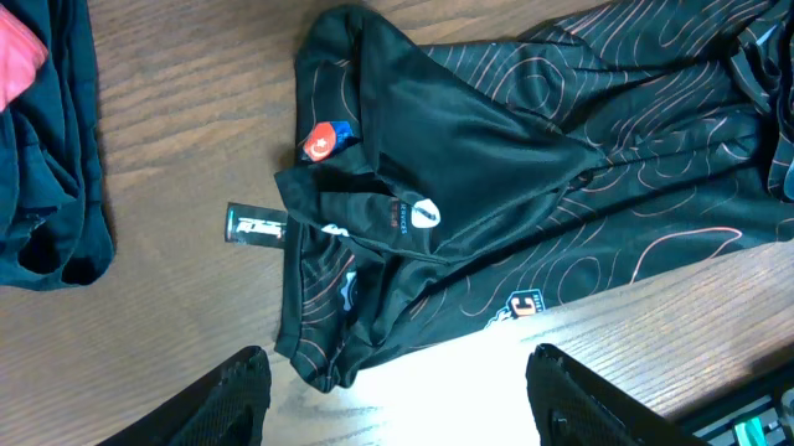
**Question:** Determine the left-right offset of the black fabric near x=56, y=247 from the fingertips.
**Answer:** 236 millimeters to the left.

**Question:** Along the gripper's pointing direction, how far is the fingertip plane from the small dark tag near x=254, y=223?
**Answer:** 210 millimeters.

**Question:** How far ahead along the tool axis is the black fabric near x=56, y=247 from the TCP?
**Answer:** 167 millimeters.

**Question:** The small dark tag near x=254, y=223: left or right of the hand?
**Answer:** Left.

